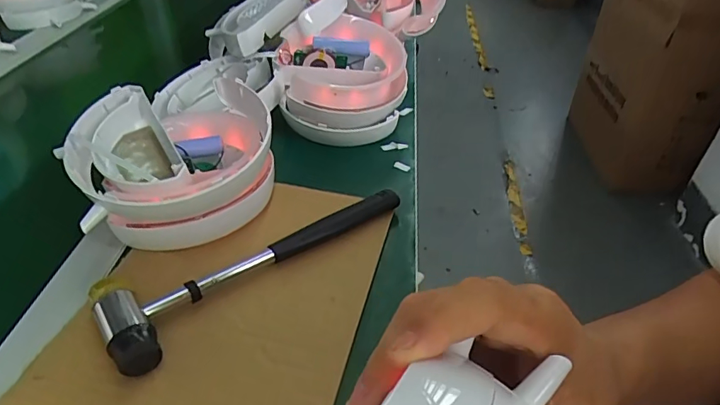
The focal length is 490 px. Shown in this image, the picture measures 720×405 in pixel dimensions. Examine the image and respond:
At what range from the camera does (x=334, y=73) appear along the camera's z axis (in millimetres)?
566

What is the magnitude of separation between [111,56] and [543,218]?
132.8 cm

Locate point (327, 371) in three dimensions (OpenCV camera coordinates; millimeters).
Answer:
(-22, 113, 325)

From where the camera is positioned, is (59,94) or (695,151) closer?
(59,94)

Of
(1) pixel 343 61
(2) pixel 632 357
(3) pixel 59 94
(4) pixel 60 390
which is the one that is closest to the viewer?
(2) pixel 632 357

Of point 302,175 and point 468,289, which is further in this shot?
point 302,175

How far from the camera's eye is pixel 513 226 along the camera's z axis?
150.0 cm

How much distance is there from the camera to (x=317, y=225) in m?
0.416

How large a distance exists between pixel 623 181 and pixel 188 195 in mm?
1666

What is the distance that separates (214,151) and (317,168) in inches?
5.19

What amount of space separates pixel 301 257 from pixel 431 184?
1.409 metres

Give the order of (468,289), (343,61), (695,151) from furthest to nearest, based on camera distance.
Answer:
(695,151), (343,61), (468,289)

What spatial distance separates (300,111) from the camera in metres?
0.522

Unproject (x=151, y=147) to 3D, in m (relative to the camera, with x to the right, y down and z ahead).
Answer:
(-0.183, -0.048, 0.425)

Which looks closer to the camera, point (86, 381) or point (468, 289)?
point (468, 289)

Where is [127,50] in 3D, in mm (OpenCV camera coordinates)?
(-529, -345, 1101)

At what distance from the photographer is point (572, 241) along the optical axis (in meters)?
1.571

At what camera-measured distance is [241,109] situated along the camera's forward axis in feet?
1.548

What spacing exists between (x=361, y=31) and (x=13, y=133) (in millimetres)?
566

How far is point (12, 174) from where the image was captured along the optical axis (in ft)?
2.467

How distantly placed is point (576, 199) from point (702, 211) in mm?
356

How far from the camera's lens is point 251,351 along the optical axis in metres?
0.334

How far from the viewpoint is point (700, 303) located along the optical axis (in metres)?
0.316
